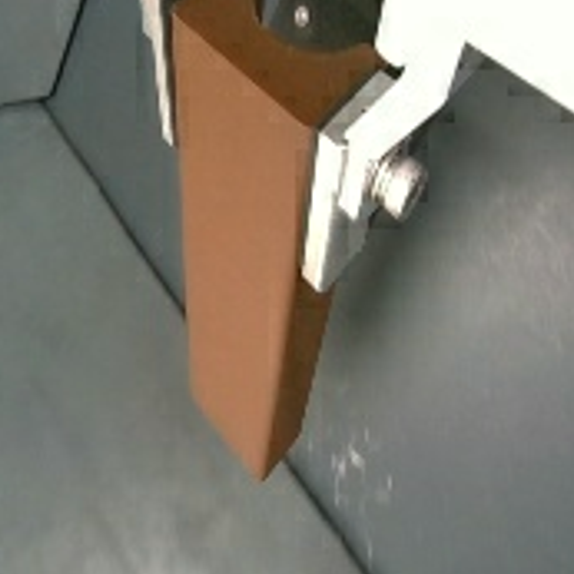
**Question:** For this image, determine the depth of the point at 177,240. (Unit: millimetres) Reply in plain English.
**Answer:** It's about 423 mm away.

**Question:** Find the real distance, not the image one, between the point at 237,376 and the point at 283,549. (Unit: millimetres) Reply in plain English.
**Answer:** They're about 208 mm apart.

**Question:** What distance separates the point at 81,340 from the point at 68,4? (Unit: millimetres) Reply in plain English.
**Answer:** 223 mm or so.

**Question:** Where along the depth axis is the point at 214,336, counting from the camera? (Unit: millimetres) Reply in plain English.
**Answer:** That's 194 mm.

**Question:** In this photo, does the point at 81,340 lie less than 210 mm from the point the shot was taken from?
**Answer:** no

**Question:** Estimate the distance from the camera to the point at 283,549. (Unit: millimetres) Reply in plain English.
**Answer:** Depth: 368 mm.

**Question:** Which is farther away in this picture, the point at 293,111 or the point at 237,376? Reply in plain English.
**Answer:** Looks like the point at 237,376.

